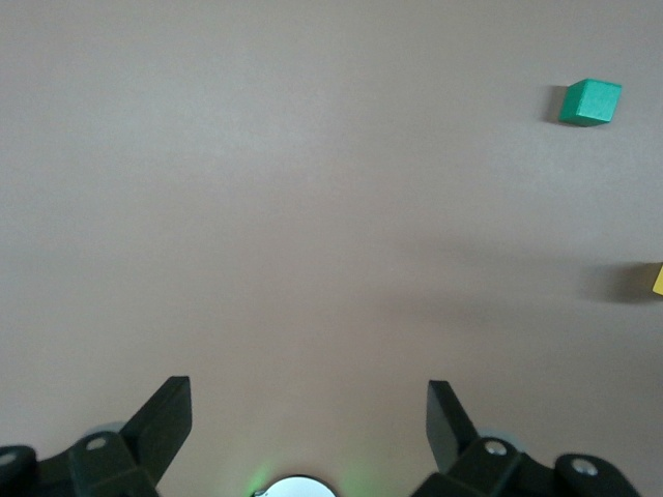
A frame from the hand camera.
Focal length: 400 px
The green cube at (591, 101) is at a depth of 53.6 cm.
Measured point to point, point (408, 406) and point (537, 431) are 22.5 cm apart.
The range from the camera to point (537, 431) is 68.3 cm.
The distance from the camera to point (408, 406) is 68.4 cm.
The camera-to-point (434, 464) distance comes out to 70.3 cm.
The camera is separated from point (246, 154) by 61.8 cm.
